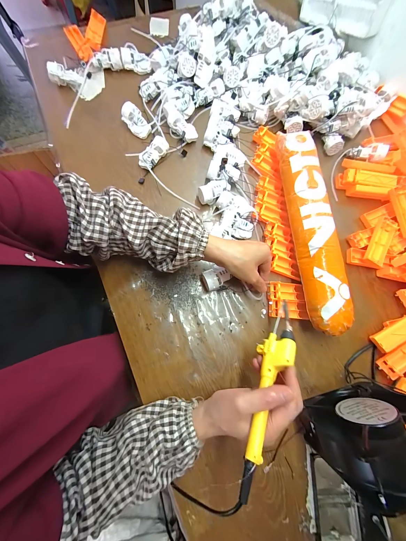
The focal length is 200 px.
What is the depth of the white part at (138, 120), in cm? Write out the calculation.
Edge pixels: (123, 104), (147, 137)
Actual size ~ 9.0 cm
Size in the image = sqrt((147 - 123)**2 + (137 - 104)**2) = 41 px
Distance from the camera = focal length * actual size / size in the image = 200 * 9.0 / 41 = 43.9 cm
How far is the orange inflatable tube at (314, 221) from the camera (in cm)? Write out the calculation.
Edge pixels: (293, 132), (336, 335)
Actual size ~ 39.2 cm
Size in the image = sqrt((336 - 293)**2 + (335 - 132)**2) = 208 px
Distance from the camera = focal length * actual size / size in the image = 200 * 39.2 / 208 = 37.7 cm
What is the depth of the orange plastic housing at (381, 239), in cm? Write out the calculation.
Edge pixels: (389, 219), (371, 262)
Actual size ~ 9.5 cm
Size in the image = sqrt((389 - 371)**2 + (262 - 219)**2) = 47 px
Distance from the camera = focal length * actual size / size in the image = 200 * 9.5 / 47 = 40.4 cm
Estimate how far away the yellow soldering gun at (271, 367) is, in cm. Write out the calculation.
Edge pixels: (285, 304), (242, 504)
Actual size ~ 26.5 cm
Size in the image = sqrt((285 - 242)**2 + (504 - 304)**2) = 205 px
Distance from the camera = focal length * actual size / size in the image = 200 * 26.5 / 205 = 25.9 cm
